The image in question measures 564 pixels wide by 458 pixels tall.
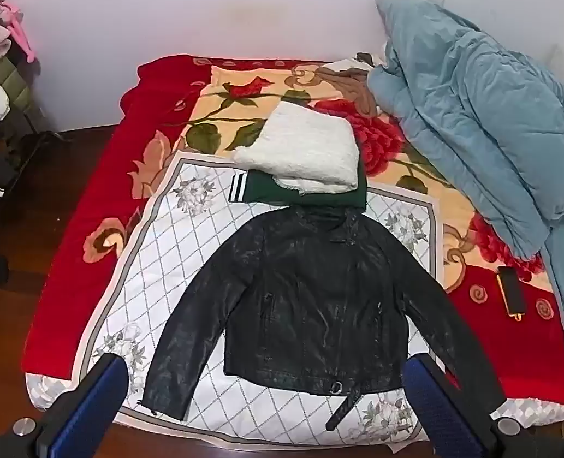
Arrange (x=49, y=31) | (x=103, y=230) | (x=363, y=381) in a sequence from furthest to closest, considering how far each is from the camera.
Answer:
(x=49, y=31) → (x=103, y=230) → (x=363, y=381)

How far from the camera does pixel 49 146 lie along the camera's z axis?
1658 mm

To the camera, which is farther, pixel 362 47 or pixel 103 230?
pixel 362 47

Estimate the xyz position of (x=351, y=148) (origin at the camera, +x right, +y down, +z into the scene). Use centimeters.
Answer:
(17.7, -20.6, 83.0)

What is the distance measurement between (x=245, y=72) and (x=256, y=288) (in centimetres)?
96.0

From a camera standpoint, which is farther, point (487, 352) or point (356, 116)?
point (356, 116)

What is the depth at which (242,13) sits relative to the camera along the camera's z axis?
117.6 cm

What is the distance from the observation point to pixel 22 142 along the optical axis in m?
1.599

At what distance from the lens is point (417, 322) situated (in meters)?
0.682

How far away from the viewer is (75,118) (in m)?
1.622

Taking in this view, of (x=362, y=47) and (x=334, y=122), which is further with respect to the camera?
(x=362, y=47)

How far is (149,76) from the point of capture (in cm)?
126.8

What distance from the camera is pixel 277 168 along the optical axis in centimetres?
82.4

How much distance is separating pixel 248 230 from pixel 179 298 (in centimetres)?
23.9

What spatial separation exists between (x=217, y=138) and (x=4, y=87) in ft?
3.455

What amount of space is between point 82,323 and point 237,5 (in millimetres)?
1270

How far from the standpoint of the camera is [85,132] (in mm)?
1706

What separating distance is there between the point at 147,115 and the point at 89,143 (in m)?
0.824

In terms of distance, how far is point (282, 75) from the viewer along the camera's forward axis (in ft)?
4.187

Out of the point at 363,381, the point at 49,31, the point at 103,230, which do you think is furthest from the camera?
the point at 49,31

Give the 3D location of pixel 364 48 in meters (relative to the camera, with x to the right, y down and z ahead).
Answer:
(0.361, -0.780, 1.270)

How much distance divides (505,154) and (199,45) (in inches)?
49.88

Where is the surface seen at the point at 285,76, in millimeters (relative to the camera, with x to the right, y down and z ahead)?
(22, -625, 1272)
